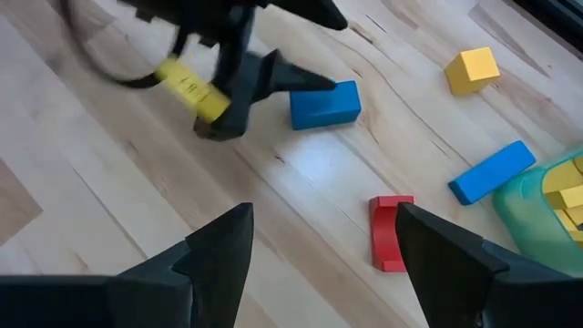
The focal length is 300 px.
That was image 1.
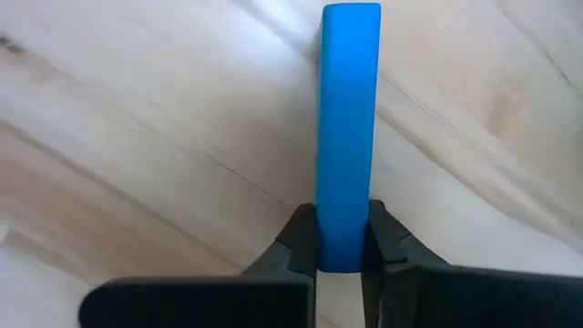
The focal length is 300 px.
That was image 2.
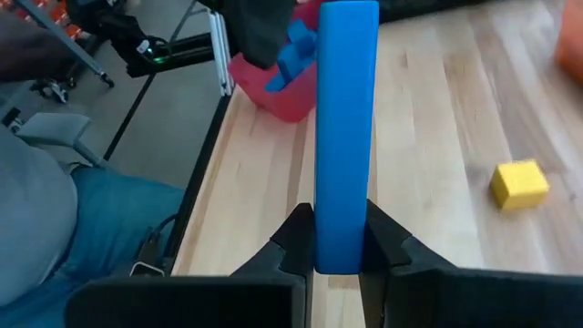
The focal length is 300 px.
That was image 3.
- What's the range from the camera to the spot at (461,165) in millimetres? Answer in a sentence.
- The camera is separated from the spot at (461,165) by 302mm.
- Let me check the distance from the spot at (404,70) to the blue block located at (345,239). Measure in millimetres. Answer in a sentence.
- The spot at (404,70) and the blue block located at (345,239) are 375mm apart.
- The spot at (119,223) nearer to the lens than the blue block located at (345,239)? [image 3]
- nope
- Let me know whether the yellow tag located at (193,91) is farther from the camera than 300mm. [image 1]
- nope
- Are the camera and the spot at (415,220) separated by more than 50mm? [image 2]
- yep
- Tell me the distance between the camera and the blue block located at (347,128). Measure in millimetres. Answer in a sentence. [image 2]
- Measured from the camera, the blue block located at (347,128) is 80mm away.
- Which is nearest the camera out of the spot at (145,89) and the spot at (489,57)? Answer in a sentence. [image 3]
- Comparing the spot at (145,89) and the spot at (489,57), the smaller distance from the camera belongs to the spot at (489,57).
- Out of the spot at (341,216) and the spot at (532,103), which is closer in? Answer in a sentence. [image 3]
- Checking the spot at (341,216) against the spot at (532,103), the one with less depth is the spot at (341,216).
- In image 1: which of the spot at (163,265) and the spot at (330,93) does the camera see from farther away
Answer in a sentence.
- Out of the spot at (163,265) and the spot at (330,93), the one further from the camera is the spot at (330,93).
